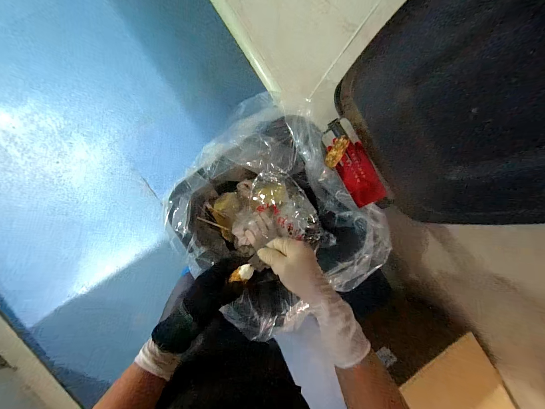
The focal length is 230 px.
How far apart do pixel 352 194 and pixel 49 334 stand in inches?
48.53

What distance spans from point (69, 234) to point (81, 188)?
0.641ft

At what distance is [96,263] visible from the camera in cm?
97.8

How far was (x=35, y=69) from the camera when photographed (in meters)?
0.908

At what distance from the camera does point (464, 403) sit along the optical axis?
34.19 inches

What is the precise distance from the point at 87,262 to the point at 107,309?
0.700 ft

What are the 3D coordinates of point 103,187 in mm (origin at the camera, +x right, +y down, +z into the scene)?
(-696, -70, 965)

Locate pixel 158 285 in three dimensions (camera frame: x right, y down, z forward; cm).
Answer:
(-51.9, 36.8, 106.7)

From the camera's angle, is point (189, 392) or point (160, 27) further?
point (160, 27)

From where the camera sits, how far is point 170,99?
102.5cm

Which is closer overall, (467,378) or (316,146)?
(316,146)

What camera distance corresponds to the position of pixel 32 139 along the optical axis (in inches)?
36.25

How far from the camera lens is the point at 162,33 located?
982mm

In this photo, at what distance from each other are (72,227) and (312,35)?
1133 mm

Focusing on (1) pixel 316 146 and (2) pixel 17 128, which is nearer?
(1) pixel 316 146

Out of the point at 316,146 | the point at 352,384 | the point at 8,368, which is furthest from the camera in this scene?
the point at 8,368

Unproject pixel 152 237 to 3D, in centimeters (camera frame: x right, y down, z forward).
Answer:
(-52.5, 14.2, 102.2)

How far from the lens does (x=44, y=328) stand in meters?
0.912

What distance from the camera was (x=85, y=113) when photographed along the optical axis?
0.939 meters

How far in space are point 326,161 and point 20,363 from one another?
1306mm

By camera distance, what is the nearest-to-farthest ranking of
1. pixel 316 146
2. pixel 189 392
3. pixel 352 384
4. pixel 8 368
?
pixel 352 384
pixel 189 392
pixel 316 146
pixel 8 368

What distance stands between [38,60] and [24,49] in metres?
0.060

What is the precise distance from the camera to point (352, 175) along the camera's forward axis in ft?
1.836
